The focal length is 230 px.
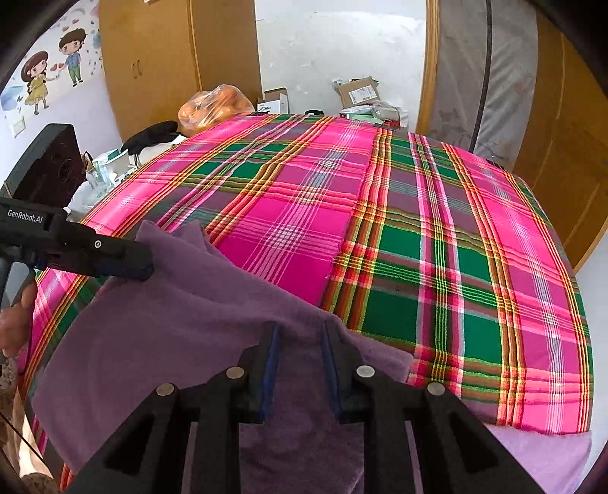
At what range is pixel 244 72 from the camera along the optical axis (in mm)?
932

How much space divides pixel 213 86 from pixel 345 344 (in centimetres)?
119.1

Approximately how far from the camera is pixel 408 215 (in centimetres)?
21.3

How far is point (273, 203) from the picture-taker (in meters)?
0.230

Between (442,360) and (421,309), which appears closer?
(442,360)

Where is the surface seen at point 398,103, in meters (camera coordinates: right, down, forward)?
(0.527, -0.893, 0.963)

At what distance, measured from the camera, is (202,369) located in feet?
0.414

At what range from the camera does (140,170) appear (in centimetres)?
34.4

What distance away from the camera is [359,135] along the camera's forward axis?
1.220ft

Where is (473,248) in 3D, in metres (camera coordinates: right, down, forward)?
(0.168, -0.017, 0.182)

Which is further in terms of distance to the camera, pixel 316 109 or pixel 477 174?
pixel 316 109

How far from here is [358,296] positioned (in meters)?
0.157

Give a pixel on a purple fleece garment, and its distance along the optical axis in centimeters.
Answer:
[171, 323], 14.7 centimeters

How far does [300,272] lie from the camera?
0.172 m

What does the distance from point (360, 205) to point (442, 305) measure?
0.415 ft

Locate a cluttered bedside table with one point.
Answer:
(110, 167)

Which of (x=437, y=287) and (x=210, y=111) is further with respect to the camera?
(x=210, y=111)

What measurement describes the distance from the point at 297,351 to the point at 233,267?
0.248ft

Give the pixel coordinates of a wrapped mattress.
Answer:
[486,76]

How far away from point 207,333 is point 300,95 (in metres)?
1.462
